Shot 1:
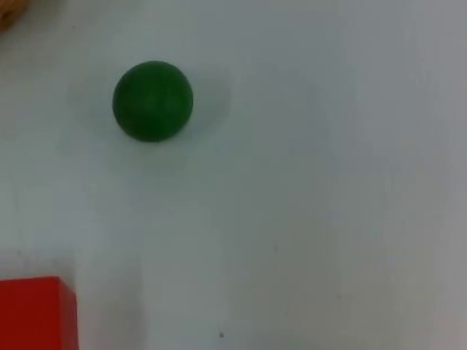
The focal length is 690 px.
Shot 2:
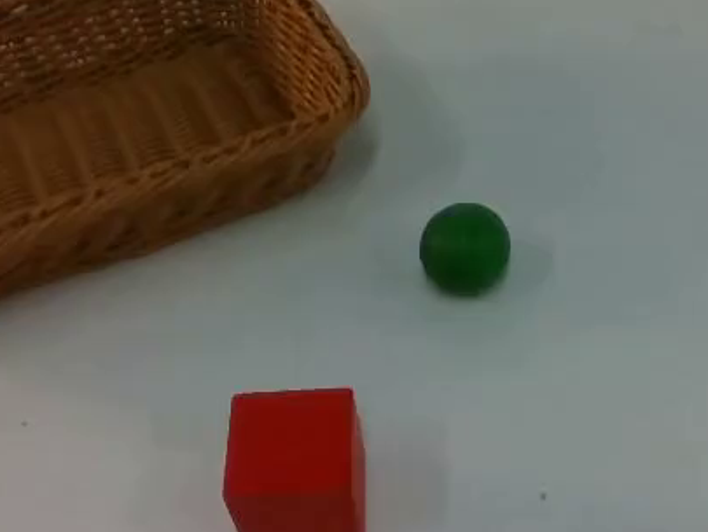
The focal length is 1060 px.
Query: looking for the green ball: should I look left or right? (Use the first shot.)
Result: Left.
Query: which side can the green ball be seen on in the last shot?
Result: Right.
